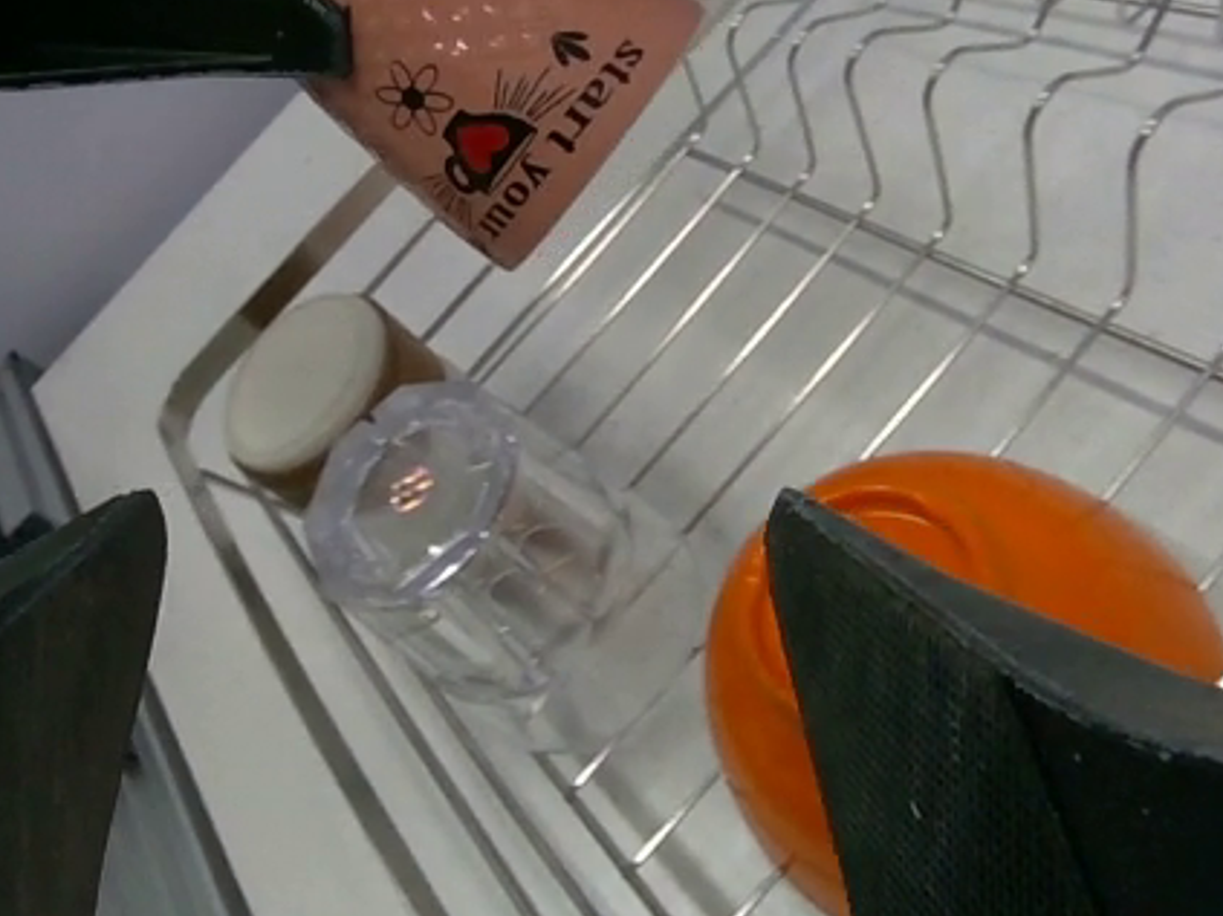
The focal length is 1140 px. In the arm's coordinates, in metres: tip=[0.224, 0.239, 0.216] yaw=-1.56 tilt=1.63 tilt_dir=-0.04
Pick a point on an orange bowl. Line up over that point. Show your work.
Orange bowl: pixel (1007, 527)
Going straight down, the gripper lands at: (963, 896)
Gap right in the image ≈ 0.047 m
Gap up in the image ≈ 0.042 m
Image right, in the arm's axes = (cos(yaw), sin(yaw)) = (cos(-1.56), sin(-1.56)) = (0.011, -1.000)
Image up, in the arm's axes = (-sin(yaw), cos(yaw)) = (1.000, 0.011)
Move = gap right * image right + gap up * image up = 0.047 * (0.011, -1.000) + 0.042 * (1.000, 0.011) = (0.043, -0.047) m
Target = tip + move = (0.224, 0.239) + (0.043, -0.047) = (0.267, 0.192) m
Distance to move = sqrt(0.043^2 + (-0.047)^2) = 0.064 m
Lined up before moving (within 0.02 m)? 0.064 >= 0.02, so no
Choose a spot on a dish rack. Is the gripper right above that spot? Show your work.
Dish rack: pixel (1001, 171)
Going straight down, the gripper lands at: (963, 896)
Gap right in the image ≈ 0.078 m
Gap up in the image ≈ 0.212 m
Image right, in the arm's axes = (cos(yaw), sin(yaw)) = (cos(-1.56), sin(-1.56)) = (0.011, -1.000)
Image up, in the arm's axes = (-sin(yaw), cos(yaw)) = (1.000, 0.011)
Move = gap right * image right + gap up * image up = 0.078 * (0.011, -1.000) + 0.212 * (1.000, 0.011) = (0.213, -0.076) m
Target = tip + move = (0.224, 0.239) + (0.213, -0.076) = (0.437, 0.163) m
Distance to move = sqrt(0.213^2 + (-0.076)^2) = 0.226 m
Lined up (within 0.02 m)? 0.226 >= 0.02, so no
